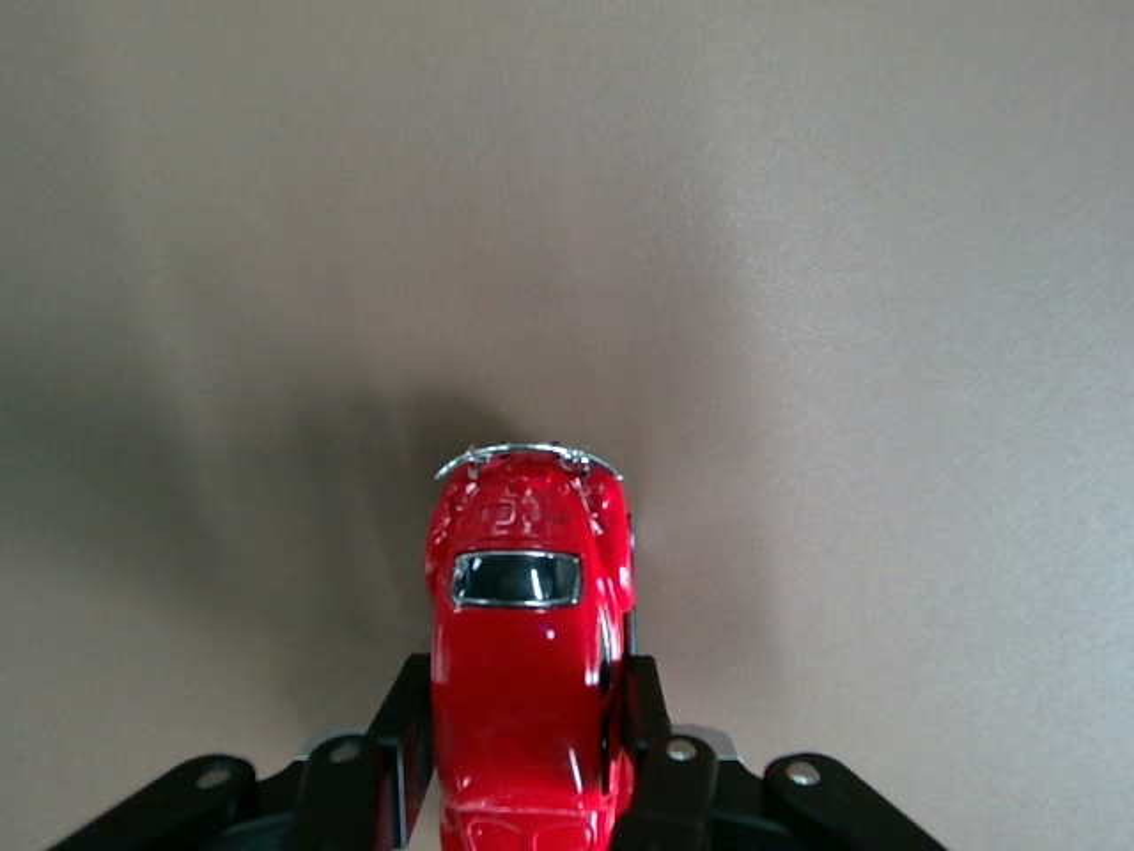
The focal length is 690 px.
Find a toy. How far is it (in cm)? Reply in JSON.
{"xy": [525, 585], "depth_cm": 12.8}
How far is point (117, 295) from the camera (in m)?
0.161
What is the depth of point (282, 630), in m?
0.172
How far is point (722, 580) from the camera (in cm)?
15.7
